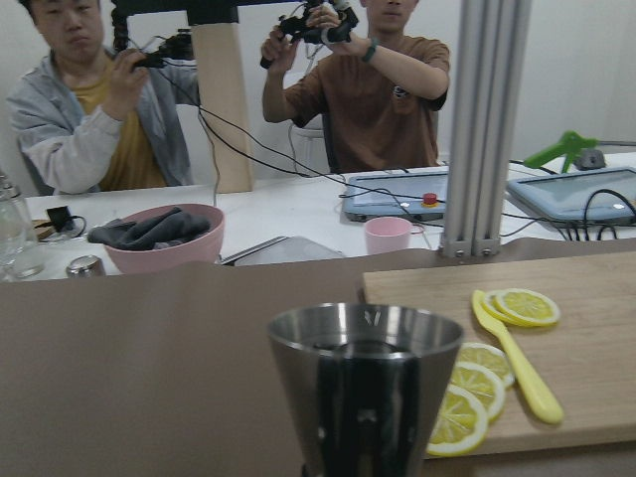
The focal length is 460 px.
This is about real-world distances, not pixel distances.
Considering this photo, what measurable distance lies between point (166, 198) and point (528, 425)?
3.370 ft

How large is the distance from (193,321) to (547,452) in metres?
0.345

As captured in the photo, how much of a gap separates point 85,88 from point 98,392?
1143mm

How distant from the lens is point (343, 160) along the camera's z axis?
5.236ft

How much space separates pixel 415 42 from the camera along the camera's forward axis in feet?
4.490

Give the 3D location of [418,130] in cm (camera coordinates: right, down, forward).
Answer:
(31.1, -34.3, 143.5)

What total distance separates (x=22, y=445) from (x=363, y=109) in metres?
1.305

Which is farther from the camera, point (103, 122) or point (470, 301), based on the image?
point (103, 122)

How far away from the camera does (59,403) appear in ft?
1.298

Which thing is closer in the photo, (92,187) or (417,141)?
(92,187)

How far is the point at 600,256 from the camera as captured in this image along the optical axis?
525 millimetres

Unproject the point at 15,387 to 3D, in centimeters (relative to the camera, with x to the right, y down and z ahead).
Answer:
(-27.6, 13.3, 41.9)

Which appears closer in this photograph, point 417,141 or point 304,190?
point 304,190

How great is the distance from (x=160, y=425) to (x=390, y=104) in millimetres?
1256

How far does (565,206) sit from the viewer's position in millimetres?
887

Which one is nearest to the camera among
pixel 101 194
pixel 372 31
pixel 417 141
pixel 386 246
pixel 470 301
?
pixel 470 301

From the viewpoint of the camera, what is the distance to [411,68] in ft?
4.062

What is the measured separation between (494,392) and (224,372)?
22.9cm

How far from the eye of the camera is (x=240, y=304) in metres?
0.516

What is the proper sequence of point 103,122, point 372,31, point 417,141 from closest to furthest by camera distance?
point 103,122
point 372,31
point 417,141

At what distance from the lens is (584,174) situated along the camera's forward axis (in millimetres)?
1041

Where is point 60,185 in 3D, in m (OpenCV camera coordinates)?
(-0.688, -0.149, 1.228)

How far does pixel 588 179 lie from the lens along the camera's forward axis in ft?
3.338
